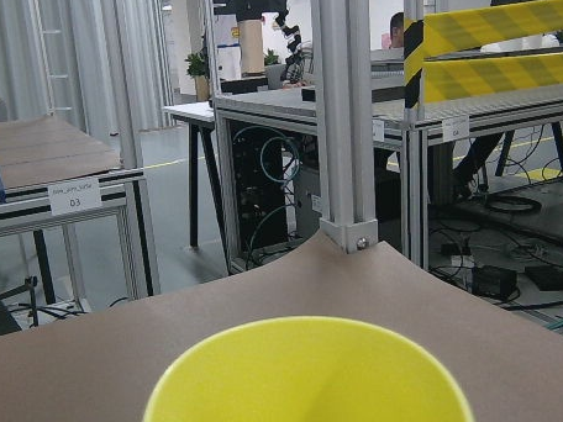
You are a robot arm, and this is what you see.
nearest to cam (the spot at pixel (25, 359)|the spot at pixel (121, 236)):
The spot at pixel (25, 359).
3D dist the spot at pixel (121, 236) to the spot at pixel (503, 265):
169 cm.
sensor-to-spot at pixel (419, 337) distance:
35 cm.
depth at the spot at pixel (553, 259):
227 cm.
